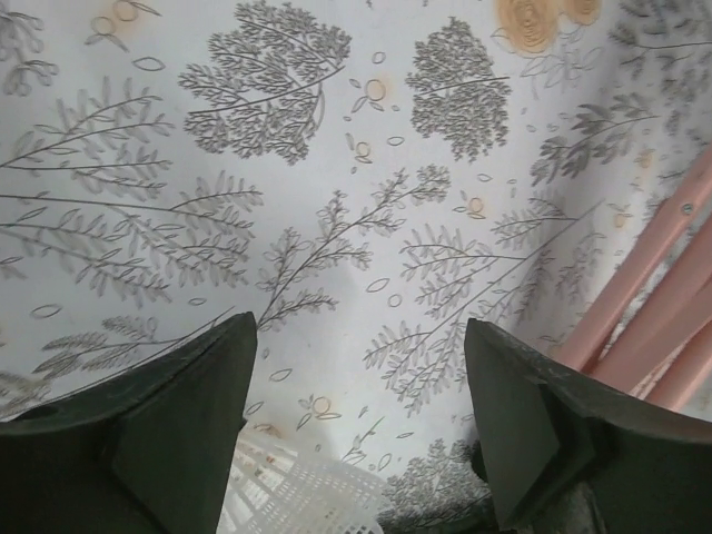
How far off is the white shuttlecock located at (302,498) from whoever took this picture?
20.2 centimeters
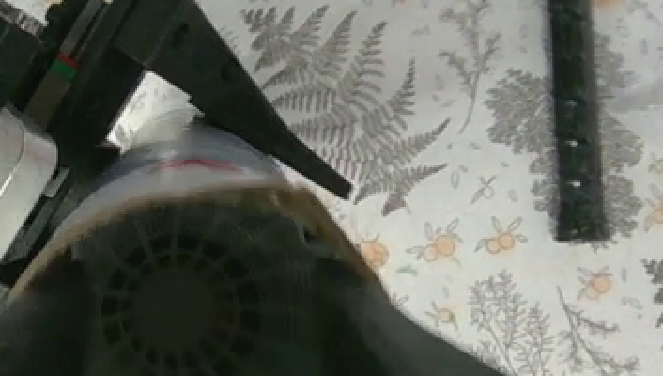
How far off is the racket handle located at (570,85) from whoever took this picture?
49.8 centimeters
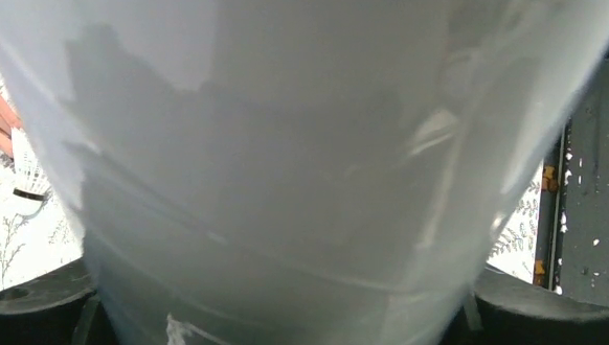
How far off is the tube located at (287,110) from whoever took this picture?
5.8 centimeters
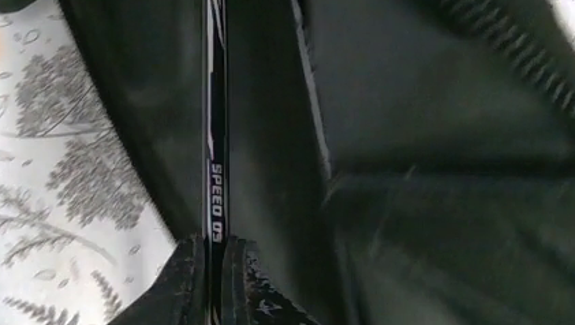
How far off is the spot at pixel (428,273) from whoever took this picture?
10.9 centimeters
